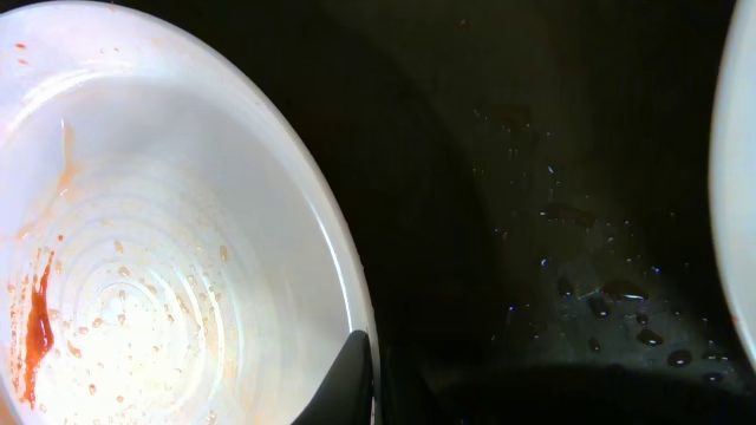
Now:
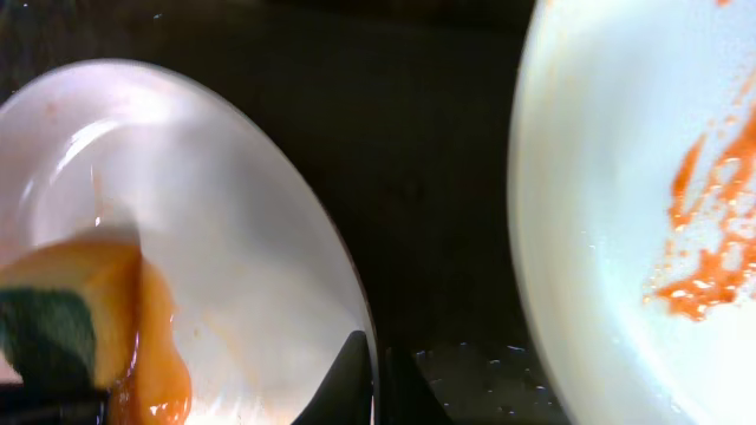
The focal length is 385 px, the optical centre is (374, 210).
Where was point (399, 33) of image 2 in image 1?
out of view
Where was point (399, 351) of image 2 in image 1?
on the gripper
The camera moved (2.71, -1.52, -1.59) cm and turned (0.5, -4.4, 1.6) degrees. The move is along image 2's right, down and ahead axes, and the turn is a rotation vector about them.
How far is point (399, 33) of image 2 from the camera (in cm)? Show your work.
In image 1: out of view, so can't triangulate
Depth ≈ 10.3 cm
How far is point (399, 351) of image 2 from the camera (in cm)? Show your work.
In image 1: it moves with the camera, so can't triangulate
Depth ≈ 8.1 cm
